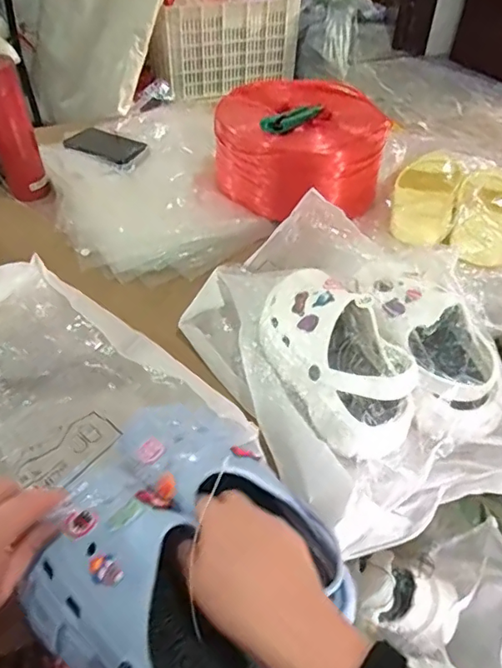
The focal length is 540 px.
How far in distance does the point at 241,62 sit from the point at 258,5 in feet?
0.729

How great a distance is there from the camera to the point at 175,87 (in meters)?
2.246

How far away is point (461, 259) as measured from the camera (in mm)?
697

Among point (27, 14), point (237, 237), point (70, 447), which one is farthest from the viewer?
point (27, 14)

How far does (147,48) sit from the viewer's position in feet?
6.844

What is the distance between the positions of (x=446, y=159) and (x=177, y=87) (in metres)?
1.744

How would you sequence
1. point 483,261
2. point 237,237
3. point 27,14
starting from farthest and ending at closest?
1. point 27,14
2. point 237,237
3. point 483,261

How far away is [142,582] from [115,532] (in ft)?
0.155

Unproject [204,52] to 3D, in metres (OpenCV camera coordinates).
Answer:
(-0.187, -1.144, 2.179)

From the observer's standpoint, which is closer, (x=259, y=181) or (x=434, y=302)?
(x=434, y=302)

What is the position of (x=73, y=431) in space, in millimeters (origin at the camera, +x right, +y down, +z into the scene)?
(-154, 84, 468)

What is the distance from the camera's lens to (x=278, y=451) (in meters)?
0.566

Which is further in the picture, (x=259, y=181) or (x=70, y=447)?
(x=259, y=181)

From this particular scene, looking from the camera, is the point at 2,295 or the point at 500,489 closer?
the point at 500,489

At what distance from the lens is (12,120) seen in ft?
2.737

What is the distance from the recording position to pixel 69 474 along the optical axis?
442mm

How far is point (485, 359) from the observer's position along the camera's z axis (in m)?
0.551

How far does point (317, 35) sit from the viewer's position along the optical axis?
2.187 meters

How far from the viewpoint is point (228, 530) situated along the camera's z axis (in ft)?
1.267

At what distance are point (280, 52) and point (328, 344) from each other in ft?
6.961

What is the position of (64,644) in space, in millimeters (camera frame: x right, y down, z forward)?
(-128, 213, 368)

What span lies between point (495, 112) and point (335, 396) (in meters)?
2.412

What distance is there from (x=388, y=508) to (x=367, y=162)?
51.8cm
